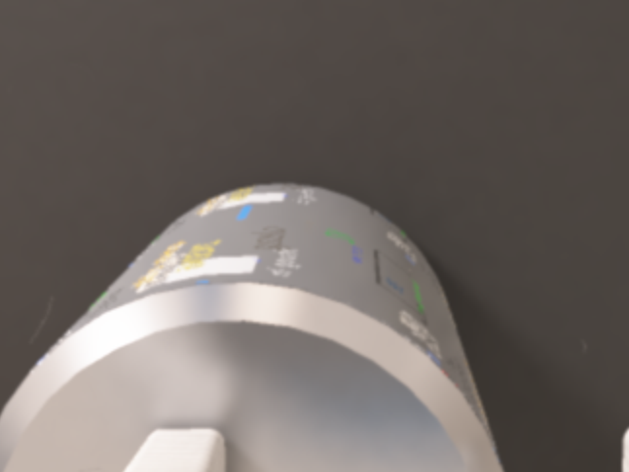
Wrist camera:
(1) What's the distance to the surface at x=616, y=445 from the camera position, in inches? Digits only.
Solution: 11
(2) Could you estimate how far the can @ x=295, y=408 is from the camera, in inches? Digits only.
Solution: 6
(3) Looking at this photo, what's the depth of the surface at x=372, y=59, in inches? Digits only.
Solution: 10
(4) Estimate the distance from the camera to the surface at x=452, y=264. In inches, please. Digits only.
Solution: 10
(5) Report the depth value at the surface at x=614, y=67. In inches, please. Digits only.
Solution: 10
